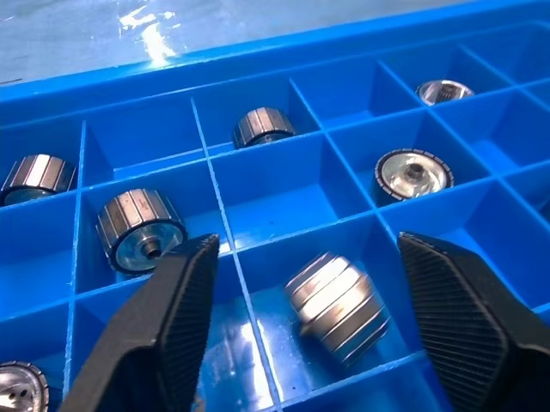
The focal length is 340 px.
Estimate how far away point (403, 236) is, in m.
0.100
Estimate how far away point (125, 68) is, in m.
0.156
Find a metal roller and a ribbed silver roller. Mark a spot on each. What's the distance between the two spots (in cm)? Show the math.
Metal roller: pixel (339, 309), depth: about 11.3 cm
Ribbed silver roller: pixel (138, 227), depth: about 13.0 cm
Difference in the image plane: about 7.8 cm
Depth difference = 13.0 - 11.3 = 1.7 cm
Straight-line distance = sqrt(difference in the image plane^2 + depth difference^2) = sqrt(7.8^2 + 1.7^2) = 8.0 cm
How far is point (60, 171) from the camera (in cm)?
15.0
